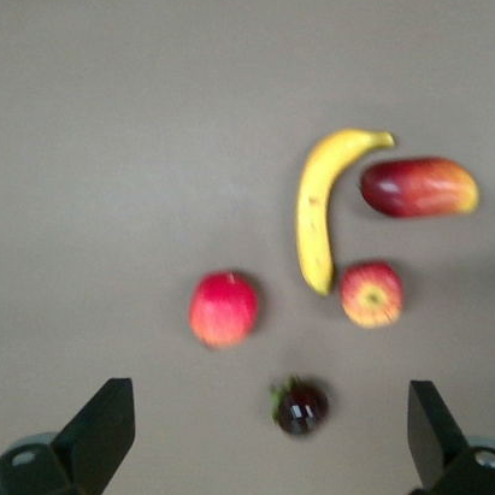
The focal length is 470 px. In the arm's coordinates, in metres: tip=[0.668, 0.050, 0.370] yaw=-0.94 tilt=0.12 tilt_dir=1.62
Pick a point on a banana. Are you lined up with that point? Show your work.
Banana: pixel (342, 147)
Spot straight below the gripper: (322, 276)
Offset right in the image ~ 0.025 m
Offset up in the image ~ 0.139 m
Image right, in the arm's axes = (cos(yaw), sin(yaw)) = (cos(-0.94), sin(-0.94)) = (0.590, -0.808)
Image up, in the arm's axes = (-sin(yaw), cos(yaw)) = (0.808, 0.590)
Move = offset right * image right + offset up * image up = 0.025 * (0.590, -0.808) + 0.139 * (0.808, 0.590) = (0.127, 0.062) m
New position = tip + move = (0.668, 0.050) + (0.127, 0.062) = (0.795, 0.112) m
Length of the move = sqrt(0.127**2 + 0.062**2) = 0.141 m
Lined up (within 0.02 m)? 0.141 >= 0.02, so no
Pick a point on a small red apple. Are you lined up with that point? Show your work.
Small red apple: pixel (225, 301)
Spot straight below the gripper: (322, 276)
Offset right in the image ~ -0.102 m
Offset up in the image ~ -0.022 m
Image right, in the arm's axes = (cos(yaw), sin(yaw)) = (cos(-0.94), sin(-0.94)) = (0.590, -0.808)
Image up, in the arm's axes = (-sin(yaw), cos(yaw)) = (0.808, 0.590)
Move = offset right * image right + offset up * image up = -0.102 * (0.590, -0.808) + (-0.022) * (0.808, 0.590) = (-0.078, 0.069) m
New position = tip + move = (0.668, 0.050) + (-0.078, 0.069) = (0.590, 0.119) m
Length of the move = sqrt((-0.078)**2 + 0.069**2) = 0.104 m
Lined up (within 0.02 m)? 0.104 >= 0.02, so no
